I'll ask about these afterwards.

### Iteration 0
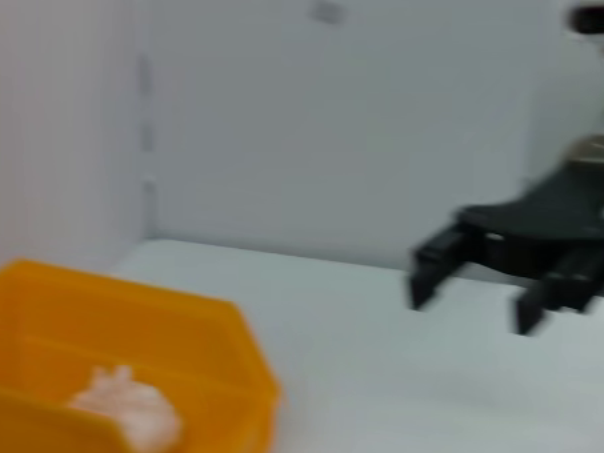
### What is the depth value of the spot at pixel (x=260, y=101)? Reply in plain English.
The distance from the camera to the spot at pixel (x=260, y=101) is 84.7 centimeters.

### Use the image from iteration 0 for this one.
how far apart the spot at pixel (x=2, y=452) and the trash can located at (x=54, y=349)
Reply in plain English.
The direct distance between the spot at pixel (x=2, y=452) and the trash can located at (x=54, y=349) works out to 13.2 centimeters.

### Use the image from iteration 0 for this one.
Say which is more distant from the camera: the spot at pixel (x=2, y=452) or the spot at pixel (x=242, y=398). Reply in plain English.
Of the two, the spot at pixel (x=2, y=452) and the spot at pixel (x=242, y=398), the farther is the spot at pixel (x=242, y=398).


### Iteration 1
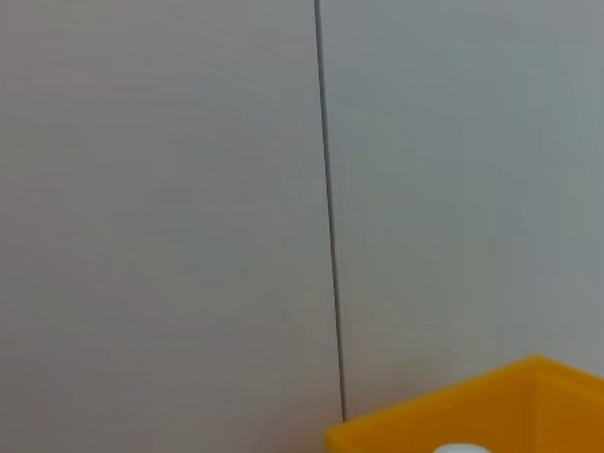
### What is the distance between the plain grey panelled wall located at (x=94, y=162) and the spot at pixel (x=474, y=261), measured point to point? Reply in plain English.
The plain grey panelled wall located at (x=94, y=162) and the spot at pixel (x=474, y=261) sit about 25.2 centimeters from each other.


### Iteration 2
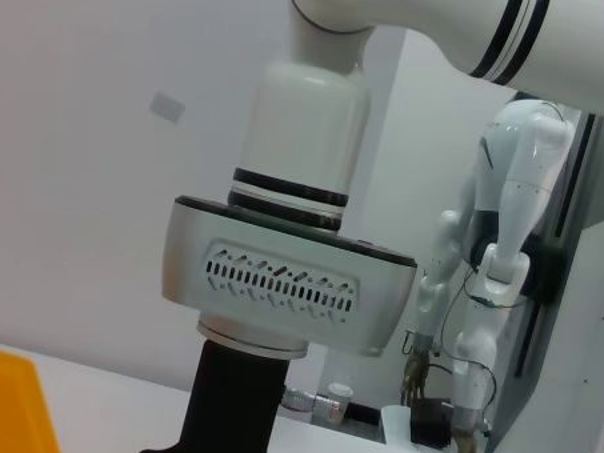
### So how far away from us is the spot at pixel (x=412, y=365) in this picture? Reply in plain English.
The depth of the spot at pixel (x=412, y=365) is 246.1 centimeters.

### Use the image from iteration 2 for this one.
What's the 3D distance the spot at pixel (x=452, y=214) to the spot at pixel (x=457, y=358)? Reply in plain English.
A string stretched from the spot at pixel (x=452, y=214) to the spot at pixel (x=457, y=358) would measure 61.4 centimeters.

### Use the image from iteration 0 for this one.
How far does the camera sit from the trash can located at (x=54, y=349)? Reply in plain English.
The trash can located at (x=54, y=349) is at a depth of 59.5 centimeters.


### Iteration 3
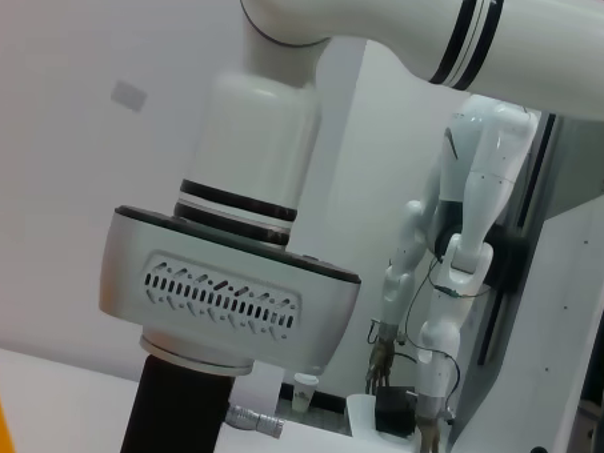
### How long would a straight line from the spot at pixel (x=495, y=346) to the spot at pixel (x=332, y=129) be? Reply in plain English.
Taking depth into account, the spot at pixel (x=495, y=346) and the spot at pixel (x=332, y=129) are 137.1 centimeters apart.

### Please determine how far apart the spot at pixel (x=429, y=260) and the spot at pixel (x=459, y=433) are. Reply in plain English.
The spot at pixel (x=429, y=260) and the spot at pixel (x=459, y=433) are 59.2 centimeters apart.

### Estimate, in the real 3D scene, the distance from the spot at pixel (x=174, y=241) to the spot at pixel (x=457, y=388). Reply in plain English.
distance from the spot at pixel (x=174, y=241) to the spot at pixel (x=457, y=388) is roughly 177.4 centimeters

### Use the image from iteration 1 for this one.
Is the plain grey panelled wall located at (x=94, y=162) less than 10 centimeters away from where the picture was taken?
No.


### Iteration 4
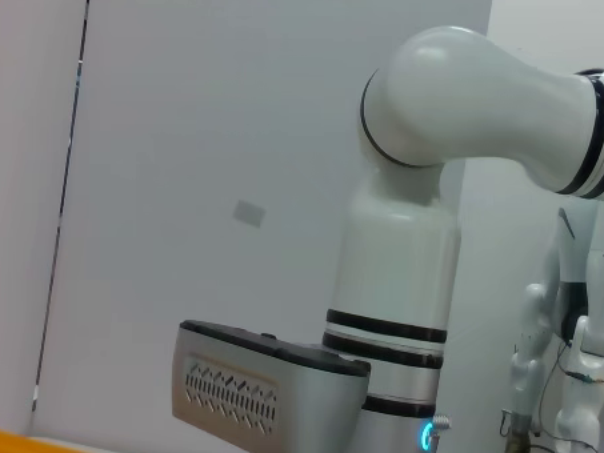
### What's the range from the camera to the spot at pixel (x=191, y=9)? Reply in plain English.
The spot at pixel (x=191, y=9) appears at a camera distance of 81.7 centimeters.

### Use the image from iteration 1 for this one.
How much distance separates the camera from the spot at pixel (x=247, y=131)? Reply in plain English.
The depth at the spot at pixel (x=247, y=131) is 37.8 centimeters.

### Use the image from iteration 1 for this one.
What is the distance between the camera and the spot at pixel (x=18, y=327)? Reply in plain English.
From the lens, the spot at pixel (x=18, y=327) is about 32.4 centimeters away.

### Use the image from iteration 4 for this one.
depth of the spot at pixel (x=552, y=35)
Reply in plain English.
Relative to the camera, the spot at pixel (x=552, y=35) sits at a depth of 253.1 centimeters.

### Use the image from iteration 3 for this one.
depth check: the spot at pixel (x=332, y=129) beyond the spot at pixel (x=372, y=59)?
No.

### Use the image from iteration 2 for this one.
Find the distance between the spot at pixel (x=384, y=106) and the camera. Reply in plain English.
From where the picture was taken, the spot at pixel (x=384, y=106) is about 75.9 centimeters away.

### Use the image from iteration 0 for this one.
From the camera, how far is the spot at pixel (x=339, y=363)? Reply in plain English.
The distance from the camera to the spot at pixel (x=339, y=363) is 69.1 centimeters.

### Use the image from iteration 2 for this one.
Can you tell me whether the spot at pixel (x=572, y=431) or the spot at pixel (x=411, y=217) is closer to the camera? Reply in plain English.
The nearer to the camera, of the spot at pixel (x=572, y=431) and the spot at pixel (x=411, y=217), is the spot at pixel (x=572, y=431).

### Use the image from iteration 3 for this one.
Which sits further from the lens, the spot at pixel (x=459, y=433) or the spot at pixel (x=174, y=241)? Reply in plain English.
Of the spot at pixel (x=174, y=241) and the spot at pixel (x=459, y=433), the one farther from the camera is the spot at pixel (x=459, y=433).

